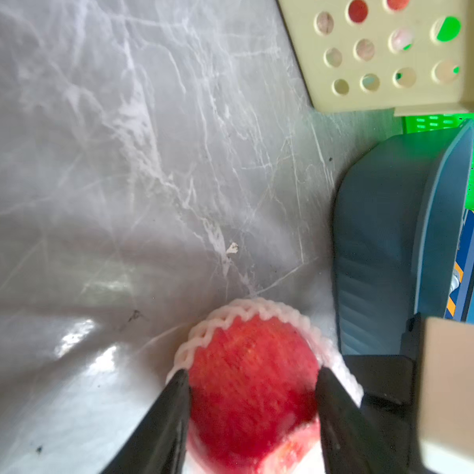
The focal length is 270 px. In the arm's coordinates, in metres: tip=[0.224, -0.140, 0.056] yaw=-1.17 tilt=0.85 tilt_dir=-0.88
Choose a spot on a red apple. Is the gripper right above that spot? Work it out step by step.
Red apple: pixel (254, 381)
Spot straight below the gripper: (255, 383)
Offset right in the image ≈ -0.003 m
Offset up in the image ≈ 0.003 m
Image right, in the arm's axes = (cos(yaw), sin(yaw)) = (cos(-1.17), sin(-1.17)) = (0.390, -0.921)
Image up, in the arm's axes = (-sin(yaw), cos(yaw)) = (0.921, 0.390)
Move = offset right × image right + offset up × image up = -0.003 × (0.390, -0.921) + 0.003 × (0.921, 0.390) = (0.002, 0.004) m
Goal = tip + move = (0.224, -0.140) + (0.002, 0.004) = (0.226, -0.136) m
Distance to move = √(0.002² + 0.004²) = 0.004 m
Lined up (within 0.02 m)? 0.004 < 0.02, so yes
